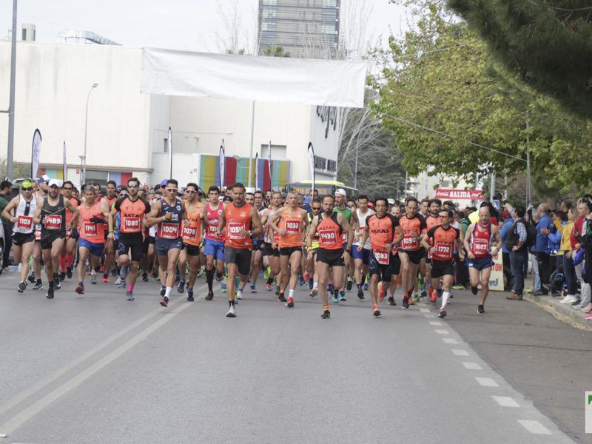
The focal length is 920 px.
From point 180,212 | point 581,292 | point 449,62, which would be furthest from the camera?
point 449,62

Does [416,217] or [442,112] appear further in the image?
[442,112]

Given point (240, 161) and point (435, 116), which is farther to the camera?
point (240, 161)

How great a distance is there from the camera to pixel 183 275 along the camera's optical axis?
15.5 metres

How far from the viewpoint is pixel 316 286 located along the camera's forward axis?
1744cm

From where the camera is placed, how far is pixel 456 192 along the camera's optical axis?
4493cm

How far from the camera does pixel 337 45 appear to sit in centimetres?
6822

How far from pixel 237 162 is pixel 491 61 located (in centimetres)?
6466

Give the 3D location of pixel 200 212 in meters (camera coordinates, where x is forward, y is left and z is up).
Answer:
(14.80, 1.54, 0.16)

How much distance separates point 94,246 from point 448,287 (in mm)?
5967

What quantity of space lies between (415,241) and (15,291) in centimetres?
687

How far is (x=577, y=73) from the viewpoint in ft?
37.4

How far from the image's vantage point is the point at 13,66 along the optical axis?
88.2 feet

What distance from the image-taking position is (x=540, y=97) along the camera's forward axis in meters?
14.3

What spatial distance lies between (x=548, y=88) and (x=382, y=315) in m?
4.57

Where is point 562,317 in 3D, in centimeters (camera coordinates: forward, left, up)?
(1625, -468, -168)

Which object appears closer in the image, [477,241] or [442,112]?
[477,241]

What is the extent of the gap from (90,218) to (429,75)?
15.5 m

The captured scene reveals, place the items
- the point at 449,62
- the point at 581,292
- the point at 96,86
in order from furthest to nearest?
the point at 96,86
the point at 449,62
the point at 581,292

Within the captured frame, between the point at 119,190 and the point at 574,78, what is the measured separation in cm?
1220

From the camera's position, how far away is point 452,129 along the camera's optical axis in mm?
28192

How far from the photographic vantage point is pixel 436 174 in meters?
33.7

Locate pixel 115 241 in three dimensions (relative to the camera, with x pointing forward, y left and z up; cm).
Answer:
(1843, 361, -39)
